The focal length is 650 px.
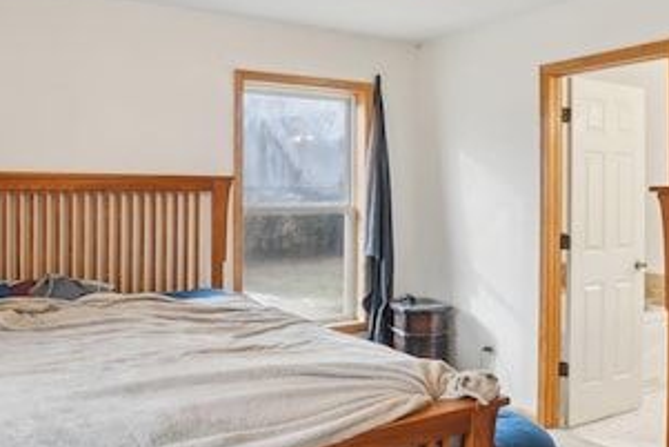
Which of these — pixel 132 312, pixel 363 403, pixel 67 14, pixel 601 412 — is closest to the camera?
pixel 363 403

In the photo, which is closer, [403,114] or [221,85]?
[221,85]

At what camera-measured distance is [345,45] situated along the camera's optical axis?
172 inches

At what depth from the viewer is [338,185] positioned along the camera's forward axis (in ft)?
14.9

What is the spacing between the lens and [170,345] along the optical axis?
91.6 inches

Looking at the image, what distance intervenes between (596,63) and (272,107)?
1958 mm

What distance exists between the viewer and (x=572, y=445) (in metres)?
3.64

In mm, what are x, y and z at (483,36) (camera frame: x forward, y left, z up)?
(4183, -954, 1206)

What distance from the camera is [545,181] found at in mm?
3796

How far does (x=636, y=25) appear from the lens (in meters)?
3.31

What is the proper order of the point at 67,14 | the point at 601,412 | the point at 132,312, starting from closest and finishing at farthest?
1. the point at 132,312
2. the point at 67,14
3. the point at 601,412

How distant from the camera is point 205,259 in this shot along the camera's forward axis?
3.87m

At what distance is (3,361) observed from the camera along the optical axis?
6.95ft

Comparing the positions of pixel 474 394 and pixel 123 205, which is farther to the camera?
pixel 123 205

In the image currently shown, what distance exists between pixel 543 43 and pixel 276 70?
5.30ft

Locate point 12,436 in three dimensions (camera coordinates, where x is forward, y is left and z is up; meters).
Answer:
(1.46, 0.72, -0.47)

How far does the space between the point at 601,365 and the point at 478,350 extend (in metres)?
0.73

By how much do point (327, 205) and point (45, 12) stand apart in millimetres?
2093

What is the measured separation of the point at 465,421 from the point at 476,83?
2.76m

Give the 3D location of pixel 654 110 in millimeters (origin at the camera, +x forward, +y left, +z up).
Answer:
(4936, -2395, 858)

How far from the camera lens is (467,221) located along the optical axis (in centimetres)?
434

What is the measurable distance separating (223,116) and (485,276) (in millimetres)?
1945

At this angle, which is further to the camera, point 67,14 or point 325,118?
point 325,118
